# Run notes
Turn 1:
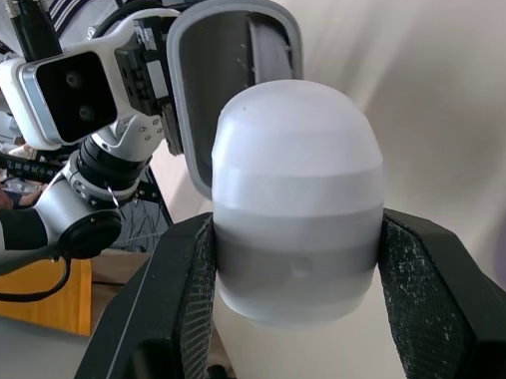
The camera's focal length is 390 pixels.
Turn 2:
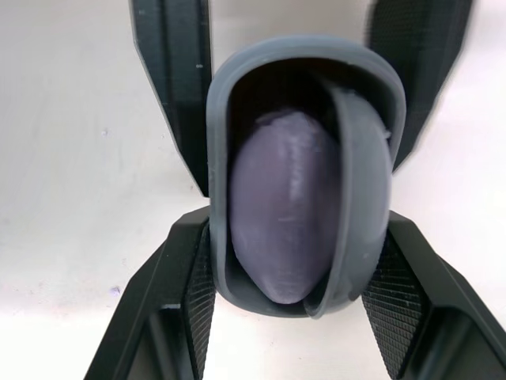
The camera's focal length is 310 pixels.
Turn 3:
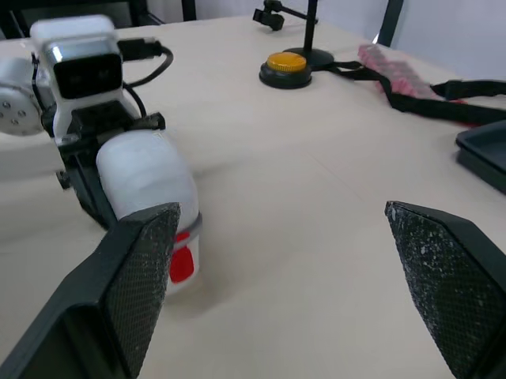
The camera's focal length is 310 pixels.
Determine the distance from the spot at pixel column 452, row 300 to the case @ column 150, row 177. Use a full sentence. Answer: The distance separating the spot at pixel column 452, row 300 and the case @ column 150, row 177 is roughly 13.6 centimetres.
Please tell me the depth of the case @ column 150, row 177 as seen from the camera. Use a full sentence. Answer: The case @ column 150, row 177 appears at a camera distance of 15.8 centimetres.
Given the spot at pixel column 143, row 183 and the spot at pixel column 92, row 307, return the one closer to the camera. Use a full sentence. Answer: Measured from the camera, the closer of the spot at pixel column 143, row 183 and the spot at pixel column 92, row 307 is the spot at pixel column 92, row 307.
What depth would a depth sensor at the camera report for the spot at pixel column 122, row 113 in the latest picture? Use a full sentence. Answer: Measured from the camera, the spot at pixel column 122, row 113 in the latest picture is 21.1 centimetres away.
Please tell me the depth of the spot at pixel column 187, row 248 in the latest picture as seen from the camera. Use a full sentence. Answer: The spot at pixel column 187, row 248 in the latest picture lies at roughly 17.8 centimetres from the camera.
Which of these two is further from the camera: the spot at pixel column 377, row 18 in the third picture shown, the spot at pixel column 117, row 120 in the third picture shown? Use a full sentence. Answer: Comparing how far the spot at pixel column 377, row 18 in the third picture shown and the spot at pixel column 117, row 120 in the third picture shown are from the camera, the farther is the spot at pixel column 377, row 18 in the third picture shown.
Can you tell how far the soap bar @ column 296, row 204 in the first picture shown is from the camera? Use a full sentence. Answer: Relative to the camera, the soap bar @ column 296, row 204 in the first picture shown sits at a depth of 8.3 centimetres.
